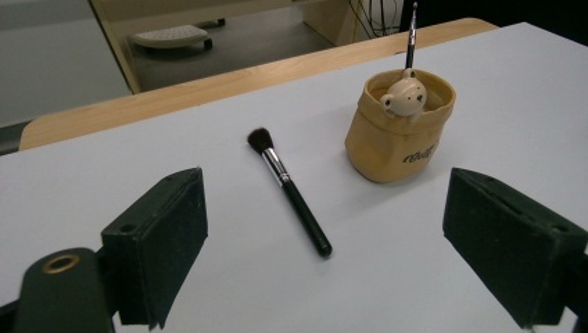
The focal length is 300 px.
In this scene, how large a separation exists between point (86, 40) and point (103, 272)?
137.3 centimetres

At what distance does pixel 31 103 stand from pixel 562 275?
4.987ft

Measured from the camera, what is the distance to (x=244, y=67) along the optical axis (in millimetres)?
1657

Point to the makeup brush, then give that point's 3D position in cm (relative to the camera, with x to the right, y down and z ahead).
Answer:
[289,190], at (-0.5, 2.1, 26.3)

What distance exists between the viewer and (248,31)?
197.9 cm

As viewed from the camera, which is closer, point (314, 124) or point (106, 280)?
point (106, 280)

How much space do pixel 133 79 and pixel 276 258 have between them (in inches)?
53.26

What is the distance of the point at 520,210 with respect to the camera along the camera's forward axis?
7.0cm

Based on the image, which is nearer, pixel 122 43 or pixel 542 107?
pixel 542 107

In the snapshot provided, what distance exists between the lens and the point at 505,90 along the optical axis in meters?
0.39

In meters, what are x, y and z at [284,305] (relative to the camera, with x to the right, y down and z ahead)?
(-0.007, 0.095, 0.205)

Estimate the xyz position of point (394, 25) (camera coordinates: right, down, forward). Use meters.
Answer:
(0.622, -0.879, 1.871)

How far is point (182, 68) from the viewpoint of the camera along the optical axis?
64.80 inches

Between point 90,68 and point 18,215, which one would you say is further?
point 90,68

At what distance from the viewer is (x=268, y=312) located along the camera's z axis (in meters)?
0.20

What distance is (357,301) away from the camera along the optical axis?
0.21m

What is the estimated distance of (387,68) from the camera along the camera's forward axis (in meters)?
0.43

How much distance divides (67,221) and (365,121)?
0.875 ft

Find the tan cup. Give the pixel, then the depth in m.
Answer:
(401,136), 0.239 m
